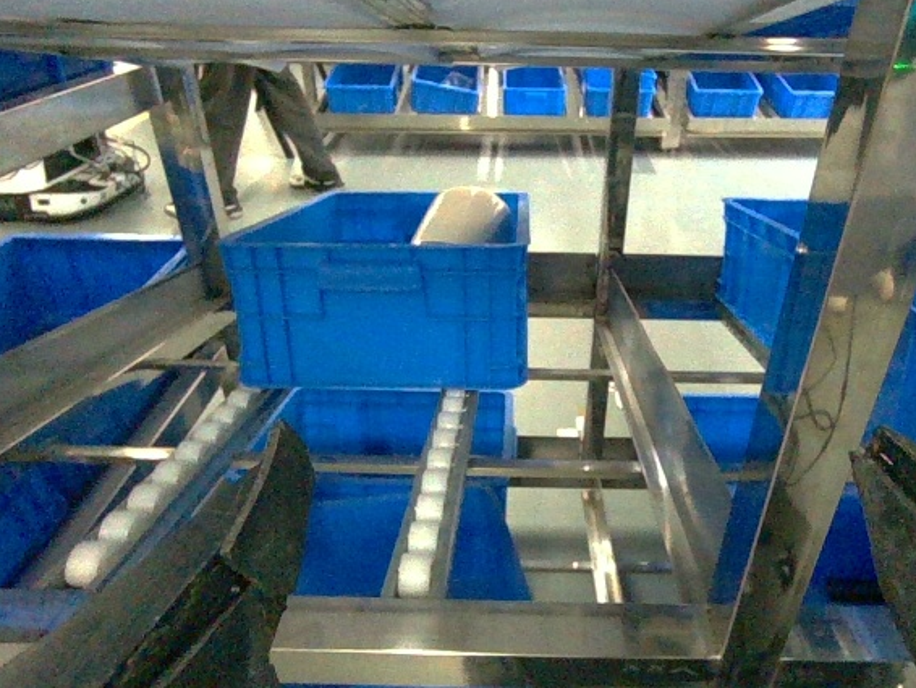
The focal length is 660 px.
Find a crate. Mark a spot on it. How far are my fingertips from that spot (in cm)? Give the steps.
Where the fingertips would meet: pixel (590, 463), depth ≈ 10.0 cm
Crate: pixel (345, 306), depth ≈ 67.3 cm
Forward = object depth − fingertip depth = 67.3 − 10.0 = 57.3 cm
Right of the fingertips ≈ -20.0 cm
Down from the fingertips ≈ -3.1 cm
Straight-line distance = √(forward² + right² + down²) = √(57.3² + (-20.0)² + (-3.1)²) = 60.8 cm
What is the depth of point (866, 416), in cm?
30.8
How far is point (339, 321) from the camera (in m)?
0.68
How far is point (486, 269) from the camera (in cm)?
66.4
